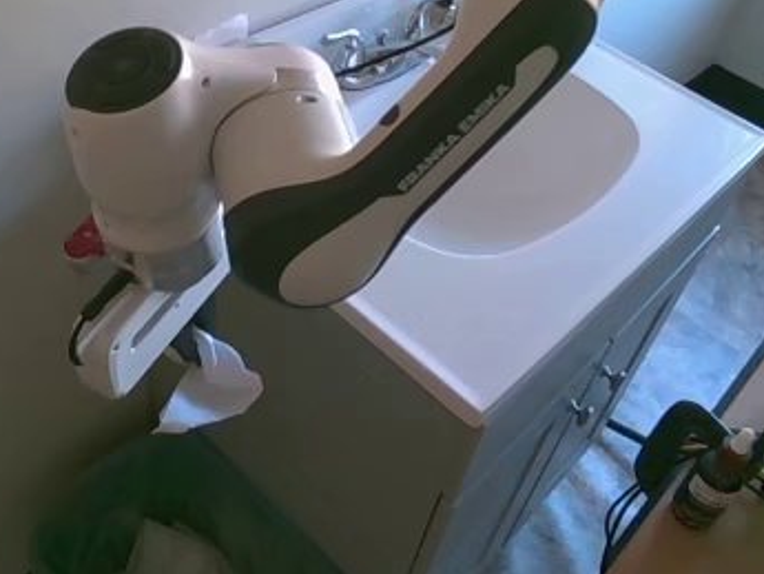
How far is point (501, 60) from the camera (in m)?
0.46
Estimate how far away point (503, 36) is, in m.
0.45
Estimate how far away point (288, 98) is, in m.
0.54
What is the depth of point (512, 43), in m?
0.45
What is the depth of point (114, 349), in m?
0.61
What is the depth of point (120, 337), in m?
0.61
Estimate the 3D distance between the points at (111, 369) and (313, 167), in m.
0.23
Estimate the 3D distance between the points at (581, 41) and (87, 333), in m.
0.37
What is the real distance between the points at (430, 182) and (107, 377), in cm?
28.5
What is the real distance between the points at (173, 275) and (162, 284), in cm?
1.3
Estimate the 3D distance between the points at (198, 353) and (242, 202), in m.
0.28
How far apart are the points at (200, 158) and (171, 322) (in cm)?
17.5
